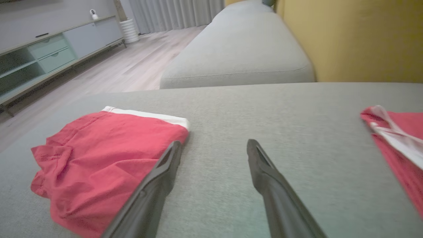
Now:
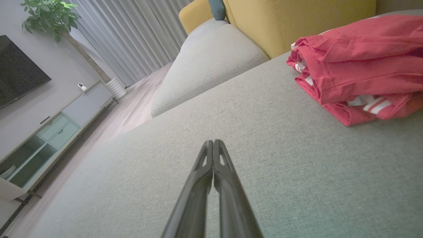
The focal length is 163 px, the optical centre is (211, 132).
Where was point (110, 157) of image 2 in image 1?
hidden
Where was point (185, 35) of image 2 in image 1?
[222, 5]
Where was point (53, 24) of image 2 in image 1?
out of view
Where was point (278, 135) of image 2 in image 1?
[344, 213]
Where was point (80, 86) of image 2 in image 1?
[92, 13]
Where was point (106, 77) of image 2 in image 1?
[123, 14]
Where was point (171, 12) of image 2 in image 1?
out of view
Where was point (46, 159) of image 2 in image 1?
[30, 79]
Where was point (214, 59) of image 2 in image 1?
[254, 48]
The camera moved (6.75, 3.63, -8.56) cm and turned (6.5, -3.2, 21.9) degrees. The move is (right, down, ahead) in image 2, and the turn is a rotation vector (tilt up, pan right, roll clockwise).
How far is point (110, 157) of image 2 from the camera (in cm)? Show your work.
In image 1: hidden, so can't triangulate
Depth by eye: about 45.1 cm
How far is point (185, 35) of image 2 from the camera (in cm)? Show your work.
In image 1: (222, 5)
Lens distortion: small
Without the rotation = (222, 5) rotated by (-6.5, 3.2, -21.9) degrees = (189, 35)
Disparity in x = 189 - 185 = 4 px, too small to triangulate
Depth by eye: about 340.3 cm
